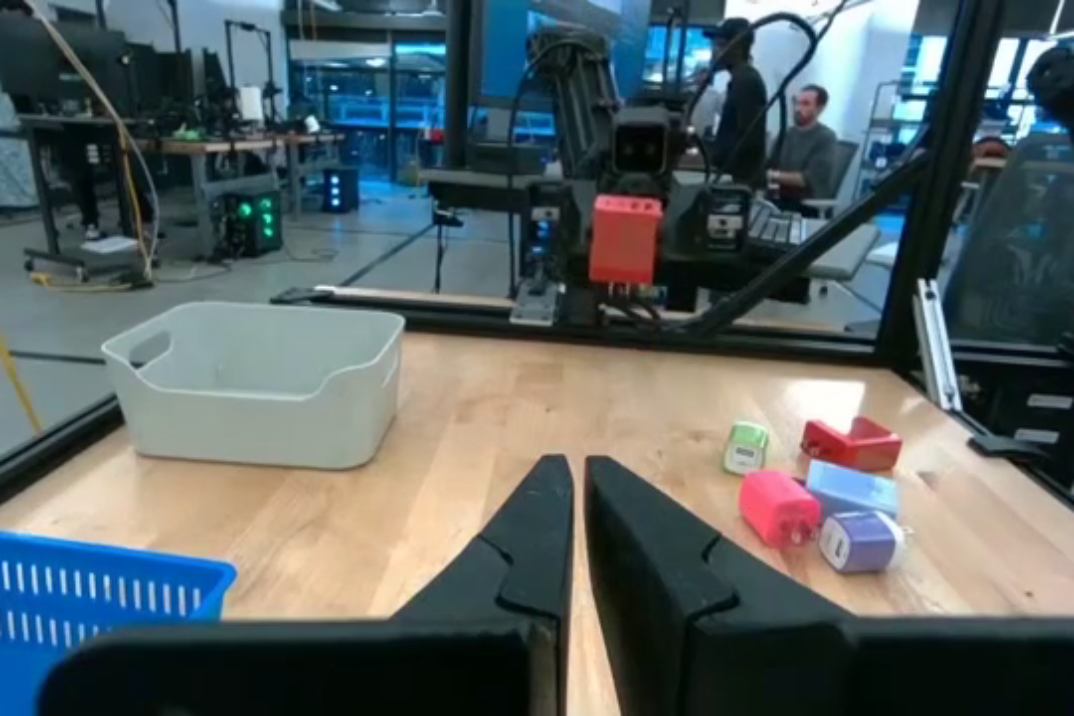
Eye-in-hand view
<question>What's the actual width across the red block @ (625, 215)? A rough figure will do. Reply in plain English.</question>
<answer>48mm wide.</answer>
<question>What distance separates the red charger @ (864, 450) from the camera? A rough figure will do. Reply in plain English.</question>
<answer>Approximately 518mm.</answer>
